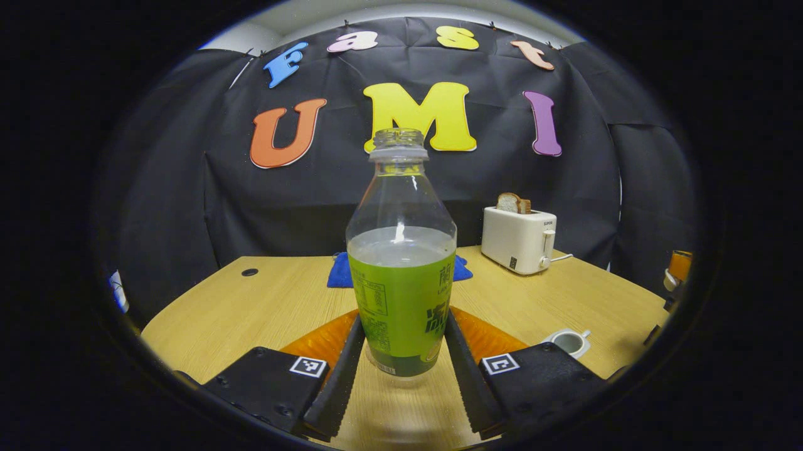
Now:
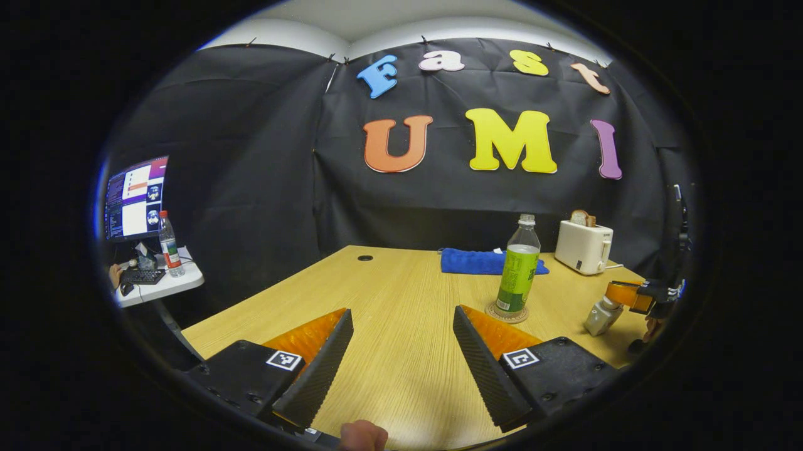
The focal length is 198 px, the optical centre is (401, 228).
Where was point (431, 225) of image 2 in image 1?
[321, 226]
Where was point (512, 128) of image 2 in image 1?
[419, 101]
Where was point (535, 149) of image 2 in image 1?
[448, 124]
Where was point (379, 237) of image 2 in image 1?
[272, 245]
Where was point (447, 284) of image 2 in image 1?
[330, 300]
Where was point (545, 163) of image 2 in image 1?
[460, 140]
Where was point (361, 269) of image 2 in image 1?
[241, 287]
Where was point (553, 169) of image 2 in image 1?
[471, 146]
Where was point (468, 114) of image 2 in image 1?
[366, 90]
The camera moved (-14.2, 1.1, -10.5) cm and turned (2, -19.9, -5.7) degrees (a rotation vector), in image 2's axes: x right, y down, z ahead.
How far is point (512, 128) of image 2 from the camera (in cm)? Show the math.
Same point in image 1: (419, 101)
Lens distortion: too large to triangulate
Depth ≈ 55.1 cm
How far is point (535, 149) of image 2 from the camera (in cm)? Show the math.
Same point in image 1: (448, 124)
Lens distortion: too large to triangulate
Depth ≈ 53.5 cm
